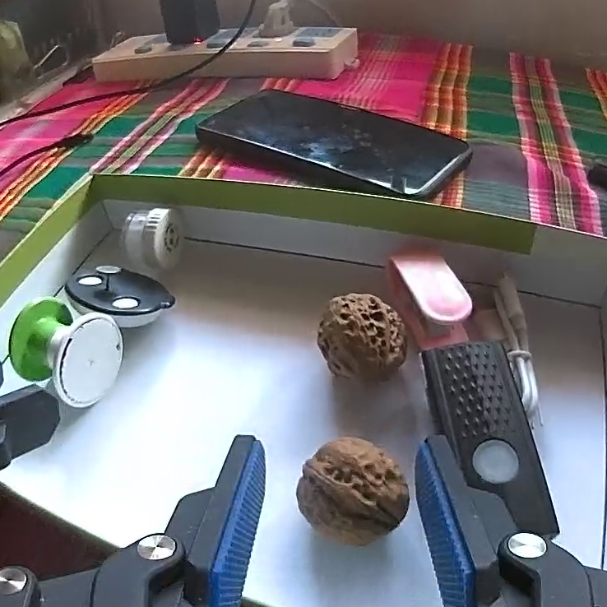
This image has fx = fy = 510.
Is the power strip a place that the walnut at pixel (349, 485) reaches by moving closer to the camera or farther from the camera? Return JSON.
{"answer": "farther"}

Do you think the walnut is too wide for the gripper fingers if they open to 0.05 m? Return JSON.
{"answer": false}

For reaching the walnut, does the power strip go up or down in the picture? Return JSON.
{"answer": "down"}

